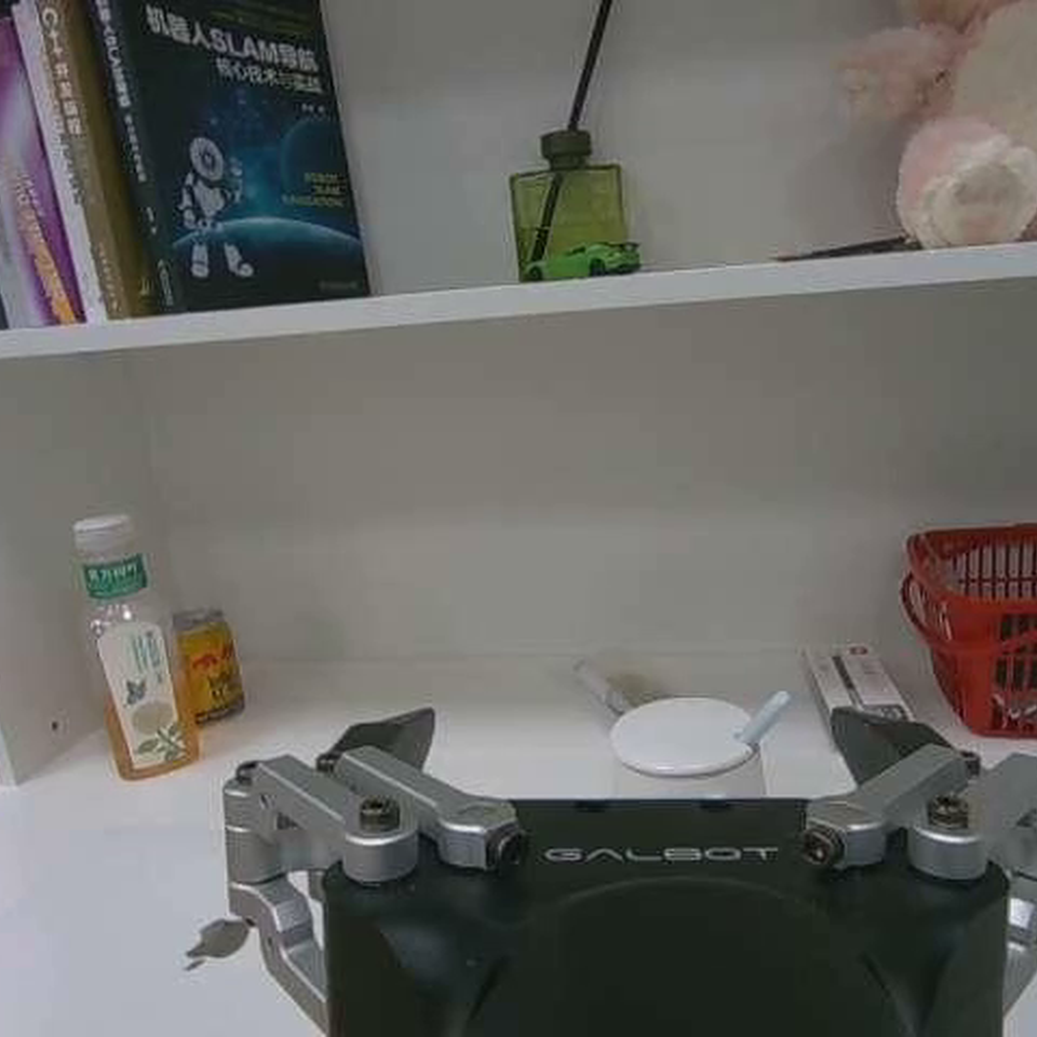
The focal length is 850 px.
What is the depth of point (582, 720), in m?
0.68
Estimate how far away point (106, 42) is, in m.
0.53
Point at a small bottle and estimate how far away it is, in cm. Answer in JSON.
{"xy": [152, 733], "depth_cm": 63.6}
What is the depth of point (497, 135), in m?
0.69
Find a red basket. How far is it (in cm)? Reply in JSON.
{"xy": [1027, 660], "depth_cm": 57.1}
